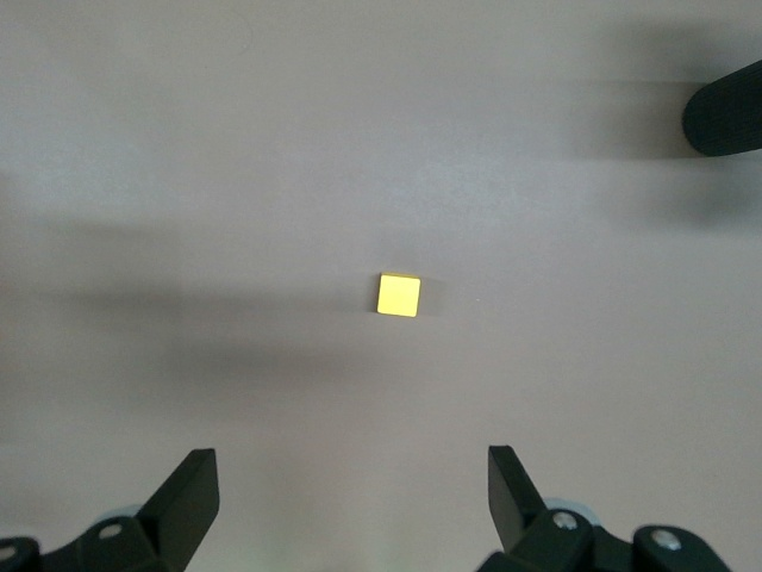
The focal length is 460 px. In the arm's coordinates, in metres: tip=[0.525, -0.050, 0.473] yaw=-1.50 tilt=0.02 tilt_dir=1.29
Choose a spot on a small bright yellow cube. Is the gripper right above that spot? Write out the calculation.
Small bright yellow cube: at (400, 288)
Going straight down, the gripper lands at: (380, 297)
Offset right in the image ≈ 0.026 m
Offset up in the image ≈ 0.011 m
Image right, in the arm's axes = (cos(yaw), sin(yaw)) = (cos(-1.50), sin(-1.50)) = (0.071, -0.997)
Image up, in the arm's axes = (-sin(yaw), cos(yaw)) = (0.997, 0.071)
Move = offset right × image right + offset up × image up = 0.026 × (0.071, -0.997) + 0.011 × (0.997, 0.071) = (0.013, -0.025) m
Goal = tip + move = (0.525, -0.050) + (0.013, -0.025) = (0.538, -0.075) m
Length of the move = √(0.013² + (-0.025)²) = 0.028 m
Lined up (within 0.02 m)? 0.028 ≥ 0.02, so no
